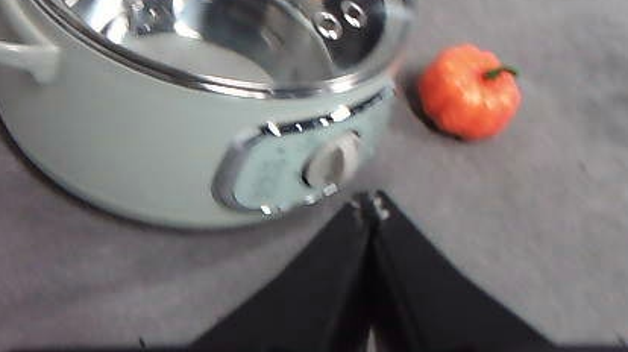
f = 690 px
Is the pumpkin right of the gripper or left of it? right
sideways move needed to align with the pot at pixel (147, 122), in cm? left: 10.8
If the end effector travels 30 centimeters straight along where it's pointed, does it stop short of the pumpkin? Yes.
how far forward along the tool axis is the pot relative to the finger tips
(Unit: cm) 19.3
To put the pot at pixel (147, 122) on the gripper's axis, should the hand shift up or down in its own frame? down
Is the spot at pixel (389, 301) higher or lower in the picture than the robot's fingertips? Lower.
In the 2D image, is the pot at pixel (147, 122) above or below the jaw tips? Above.
